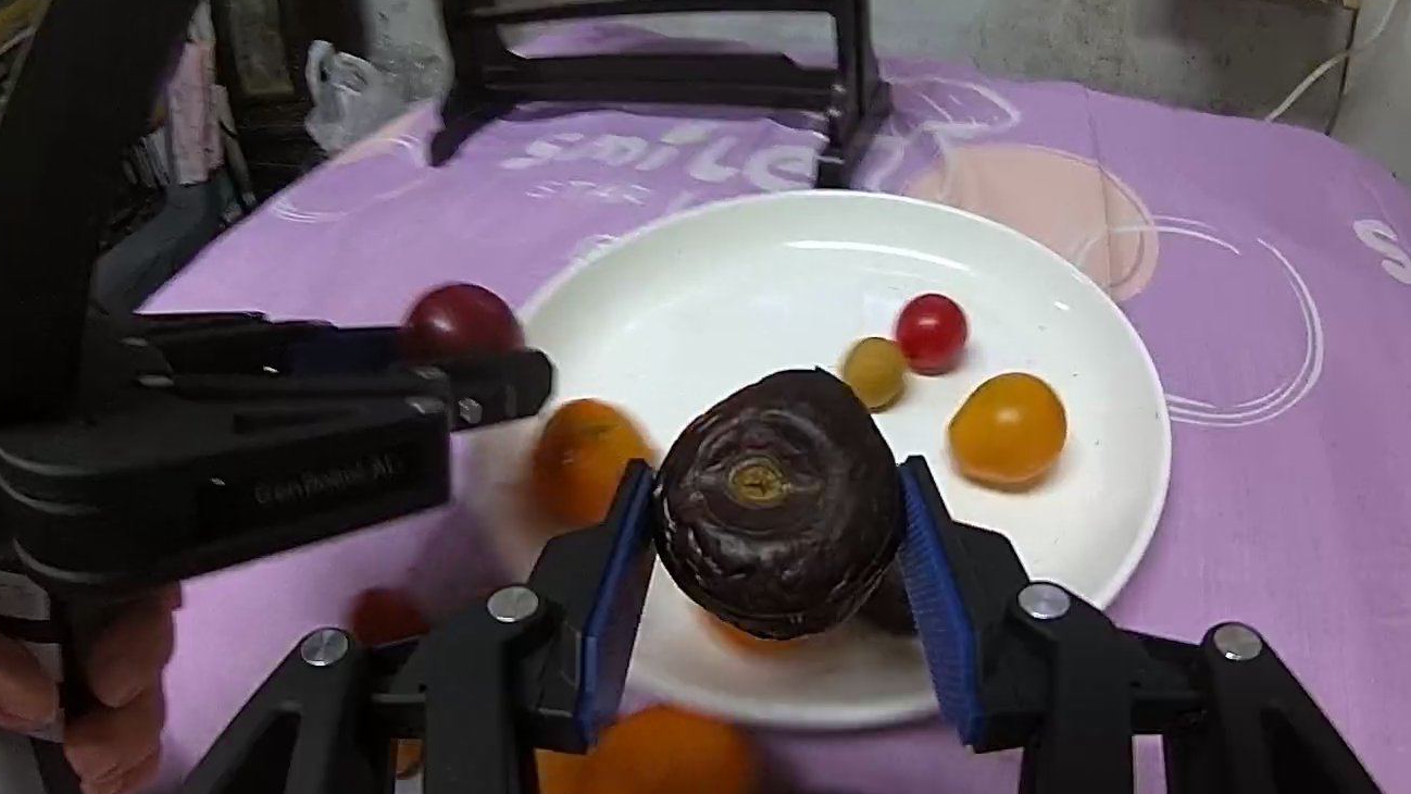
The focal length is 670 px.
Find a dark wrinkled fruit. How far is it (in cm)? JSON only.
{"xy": [781, 487], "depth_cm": 10.6}
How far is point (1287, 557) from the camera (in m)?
0.176
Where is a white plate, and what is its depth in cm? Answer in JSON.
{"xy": [721, 296], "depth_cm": 31.7}
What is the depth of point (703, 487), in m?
0.107
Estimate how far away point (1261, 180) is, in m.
0.361
